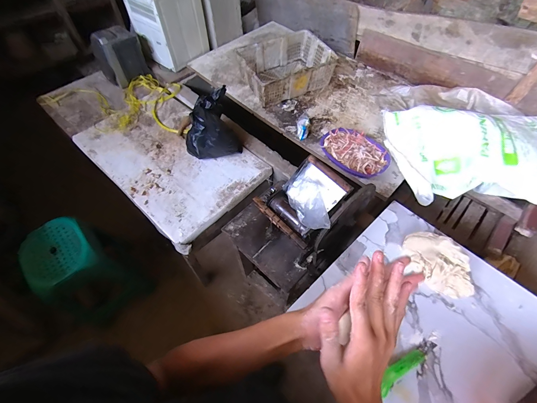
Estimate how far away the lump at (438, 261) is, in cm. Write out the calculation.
Endpoints: (401, 245), (475, 291)
True size ≈ 23.3 cm
Apparent size = √((475 - 401)² + (291 - 245)²) = 87 px
Focal length ≈ 260 px
Depth = focal length × true size / apparent size = 260 × 23.3 / 87 = 69.6 cm
